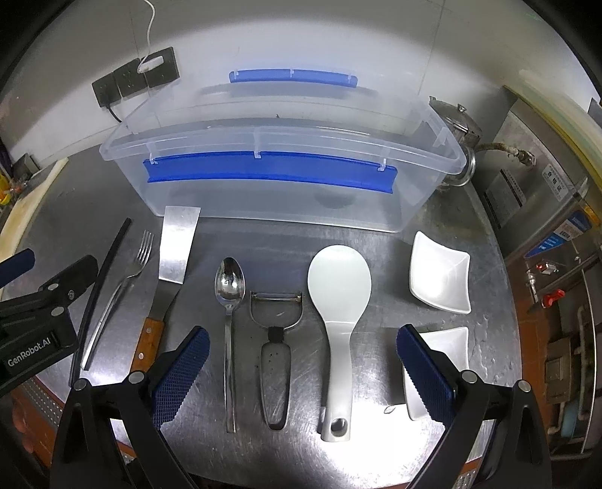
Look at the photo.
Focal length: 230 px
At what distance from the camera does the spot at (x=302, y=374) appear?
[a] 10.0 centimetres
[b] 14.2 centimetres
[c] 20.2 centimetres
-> [c]
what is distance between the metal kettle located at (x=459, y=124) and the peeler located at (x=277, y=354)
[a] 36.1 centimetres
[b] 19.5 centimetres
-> [a]
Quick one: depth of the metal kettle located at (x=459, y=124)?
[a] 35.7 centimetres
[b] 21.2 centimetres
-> [b]
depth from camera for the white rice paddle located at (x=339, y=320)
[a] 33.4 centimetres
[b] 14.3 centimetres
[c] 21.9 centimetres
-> [c]
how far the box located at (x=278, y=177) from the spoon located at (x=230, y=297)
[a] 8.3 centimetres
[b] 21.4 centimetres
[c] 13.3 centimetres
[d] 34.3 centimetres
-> [c]
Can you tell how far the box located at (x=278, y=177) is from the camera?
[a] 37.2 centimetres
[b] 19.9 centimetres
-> [b]
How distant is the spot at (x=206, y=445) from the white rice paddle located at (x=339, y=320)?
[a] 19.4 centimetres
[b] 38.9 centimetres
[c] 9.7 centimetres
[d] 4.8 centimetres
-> [a]
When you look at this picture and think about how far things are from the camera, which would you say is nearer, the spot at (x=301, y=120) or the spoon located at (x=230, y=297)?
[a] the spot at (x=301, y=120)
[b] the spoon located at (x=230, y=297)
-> [b]
